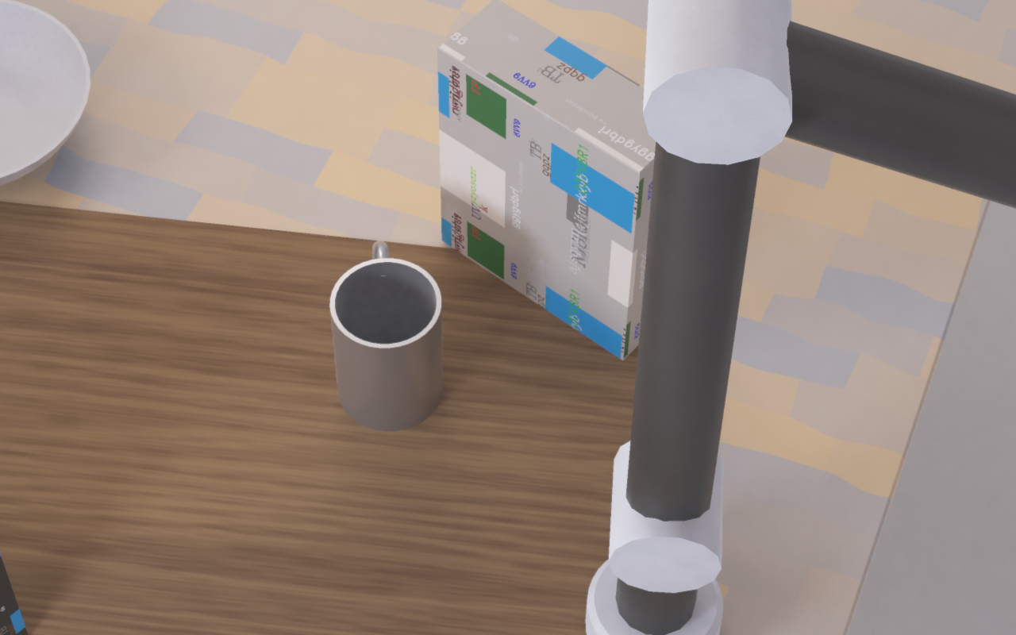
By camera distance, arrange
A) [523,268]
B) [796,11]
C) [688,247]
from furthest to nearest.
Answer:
[796,11]
[523,268]
[688,247]

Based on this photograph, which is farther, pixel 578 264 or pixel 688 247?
pixel 578 264

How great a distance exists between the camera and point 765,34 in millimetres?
922

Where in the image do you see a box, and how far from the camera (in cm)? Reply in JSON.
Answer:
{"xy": [546, 171], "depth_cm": 138.3}

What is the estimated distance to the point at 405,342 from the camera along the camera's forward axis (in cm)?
136.6

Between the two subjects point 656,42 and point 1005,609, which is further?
point 1005,609

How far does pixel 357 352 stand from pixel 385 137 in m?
0.256

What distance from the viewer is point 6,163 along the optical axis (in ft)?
5.113

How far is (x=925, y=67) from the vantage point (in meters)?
0.963

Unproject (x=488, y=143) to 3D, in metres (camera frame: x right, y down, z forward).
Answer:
(-0.012, -0.109, 1.406)

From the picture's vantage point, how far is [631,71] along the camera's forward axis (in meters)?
1.622

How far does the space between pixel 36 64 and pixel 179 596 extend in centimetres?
43.9

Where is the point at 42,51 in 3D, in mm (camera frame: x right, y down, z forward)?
(-329, -188, 1595)

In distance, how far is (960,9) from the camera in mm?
1661

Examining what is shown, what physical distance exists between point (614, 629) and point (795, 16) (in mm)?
548

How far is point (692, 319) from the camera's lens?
106.1 centimetres

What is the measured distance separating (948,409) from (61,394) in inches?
42.29

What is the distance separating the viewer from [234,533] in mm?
1393
